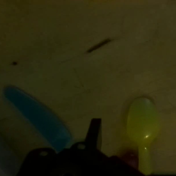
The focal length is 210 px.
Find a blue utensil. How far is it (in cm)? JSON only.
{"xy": [37, 116], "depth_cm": 19.1}
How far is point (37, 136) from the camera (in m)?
0.203
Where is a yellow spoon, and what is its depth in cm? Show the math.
Position in the image: (143, 123)
Edges: (126, 135), (156, 136)
Size in the image = √((156 - 126)² + (136 - 135)²) = 30 px
Real size ≈ 3.1 cm
Depth = focal length · real size / size in the image = 210 · 3.1 / 30 = 21.7 cm
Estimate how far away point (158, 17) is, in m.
0.158
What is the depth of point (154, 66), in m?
0.178
